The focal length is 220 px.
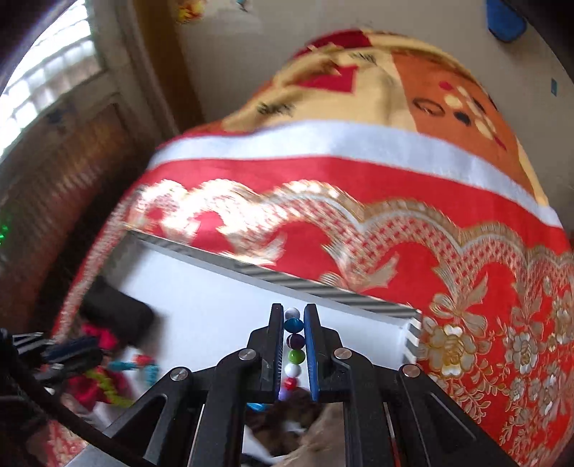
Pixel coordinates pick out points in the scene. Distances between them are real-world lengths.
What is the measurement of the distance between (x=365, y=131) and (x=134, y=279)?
0.32 metres

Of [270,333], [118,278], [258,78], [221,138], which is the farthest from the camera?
[258,78]

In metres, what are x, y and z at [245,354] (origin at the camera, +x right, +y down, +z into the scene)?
(-0.016, 0.036, 0.074)

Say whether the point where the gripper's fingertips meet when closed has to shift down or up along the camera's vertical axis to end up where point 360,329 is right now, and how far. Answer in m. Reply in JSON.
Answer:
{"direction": "down", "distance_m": 0.021}

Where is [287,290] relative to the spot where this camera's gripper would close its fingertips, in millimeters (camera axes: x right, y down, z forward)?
(-3, -8, 49)

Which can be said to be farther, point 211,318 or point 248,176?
point 248,176

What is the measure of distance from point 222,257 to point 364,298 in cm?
11.7

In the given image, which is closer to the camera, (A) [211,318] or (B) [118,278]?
(A) [211,318]

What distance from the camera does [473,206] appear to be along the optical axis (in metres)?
0.17

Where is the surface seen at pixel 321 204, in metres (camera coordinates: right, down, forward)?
(0.031, -0.048, 0.204)

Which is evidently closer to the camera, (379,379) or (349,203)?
(379,379)

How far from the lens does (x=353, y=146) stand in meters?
0.21

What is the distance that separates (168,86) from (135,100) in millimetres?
107

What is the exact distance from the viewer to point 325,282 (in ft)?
0.64

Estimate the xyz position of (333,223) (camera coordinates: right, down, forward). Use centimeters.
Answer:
(4.0, -2.9, 19.8)

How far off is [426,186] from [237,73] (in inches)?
21.74

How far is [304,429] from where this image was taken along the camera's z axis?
0.11m

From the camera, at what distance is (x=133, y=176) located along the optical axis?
453mm

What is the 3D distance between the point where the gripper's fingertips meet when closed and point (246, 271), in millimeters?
67

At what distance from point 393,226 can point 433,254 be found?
0.155ft

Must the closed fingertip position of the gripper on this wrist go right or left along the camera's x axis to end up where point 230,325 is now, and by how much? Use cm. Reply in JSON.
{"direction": "left", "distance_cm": 5.1}

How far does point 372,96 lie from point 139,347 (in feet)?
1.30

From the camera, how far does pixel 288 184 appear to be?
22.1 cm

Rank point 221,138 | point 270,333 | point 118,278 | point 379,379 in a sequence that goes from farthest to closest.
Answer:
point 221,138 → point 118,278 → point 270,333 → point 379,379

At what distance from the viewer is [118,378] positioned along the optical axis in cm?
14.4

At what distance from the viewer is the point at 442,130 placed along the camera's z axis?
0.19 meters

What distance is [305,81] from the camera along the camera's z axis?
0.26 meters
